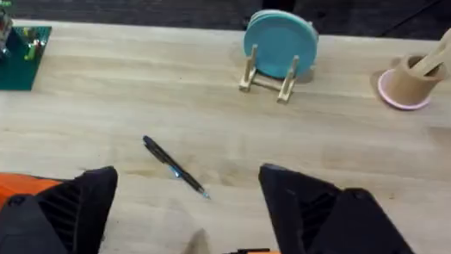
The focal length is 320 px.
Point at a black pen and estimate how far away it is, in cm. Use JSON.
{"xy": [154, 149], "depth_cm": 50.2}
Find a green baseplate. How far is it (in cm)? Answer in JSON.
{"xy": [13, 77], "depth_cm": 59.8}
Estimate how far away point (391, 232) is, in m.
0.118
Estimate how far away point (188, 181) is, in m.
0.476
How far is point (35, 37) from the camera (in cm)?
63.2
